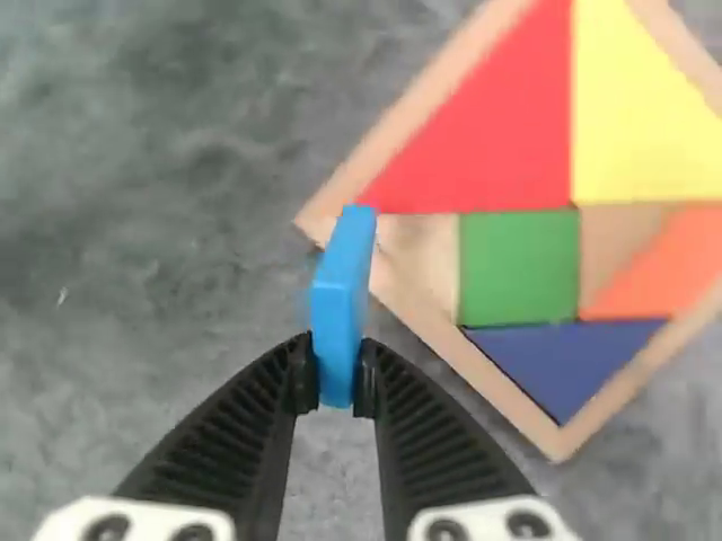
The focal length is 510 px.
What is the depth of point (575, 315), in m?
0.165
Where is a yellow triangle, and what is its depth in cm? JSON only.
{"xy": [648, 134], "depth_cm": 15.6}
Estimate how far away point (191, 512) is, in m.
0.073
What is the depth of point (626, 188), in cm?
15.8
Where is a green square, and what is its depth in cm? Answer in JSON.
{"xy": [520, 256], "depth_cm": 16.1}
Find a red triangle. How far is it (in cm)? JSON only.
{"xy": [490, 151], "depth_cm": 15.6}
